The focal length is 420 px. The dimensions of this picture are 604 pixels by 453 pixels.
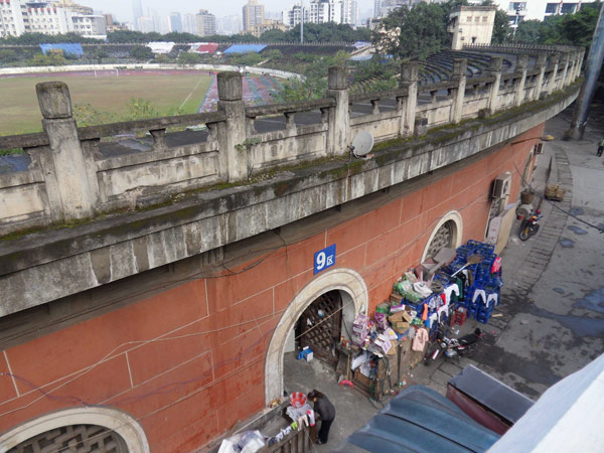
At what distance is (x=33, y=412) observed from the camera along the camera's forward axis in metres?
4.21

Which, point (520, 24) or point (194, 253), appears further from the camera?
point (520, 24)

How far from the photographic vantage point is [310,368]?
347 inches

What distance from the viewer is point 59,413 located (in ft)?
14.4

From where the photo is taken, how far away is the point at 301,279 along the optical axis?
6.63m

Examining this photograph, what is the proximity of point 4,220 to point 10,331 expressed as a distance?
1049 millimetres

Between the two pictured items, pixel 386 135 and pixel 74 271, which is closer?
pixel 74 271

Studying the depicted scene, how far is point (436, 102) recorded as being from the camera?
806cm

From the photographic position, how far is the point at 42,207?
374 centimetres

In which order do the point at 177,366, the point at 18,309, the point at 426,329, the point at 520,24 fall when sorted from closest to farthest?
the point at 18,309 → the point at 177,366 → the point at 426,329 → the point at 520,24

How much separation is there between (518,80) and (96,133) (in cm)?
1079

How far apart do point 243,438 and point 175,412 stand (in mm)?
1215

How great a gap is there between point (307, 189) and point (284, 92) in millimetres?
13664

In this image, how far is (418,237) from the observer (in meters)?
9.26

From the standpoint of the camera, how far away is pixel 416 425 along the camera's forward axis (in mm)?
4227

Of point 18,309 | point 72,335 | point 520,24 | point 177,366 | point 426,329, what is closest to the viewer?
point 18,309

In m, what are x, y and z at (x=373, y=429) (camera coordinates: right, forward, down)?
(0.72, 4.27, 2.04)

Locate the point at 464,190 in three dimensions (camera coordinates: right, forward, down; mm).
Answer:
(4047, 10570, -890)

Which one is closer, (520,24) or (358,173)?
(358,173)

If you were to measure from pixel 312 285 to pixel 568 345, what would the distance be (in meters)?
7.00

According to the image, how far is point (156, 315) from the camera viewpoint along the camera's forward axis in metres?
4.92

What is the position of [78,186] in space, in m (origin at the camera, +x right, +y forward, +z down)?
(-2.01, 3.81, -0.36)

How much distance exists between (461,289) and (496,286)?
3.00ft
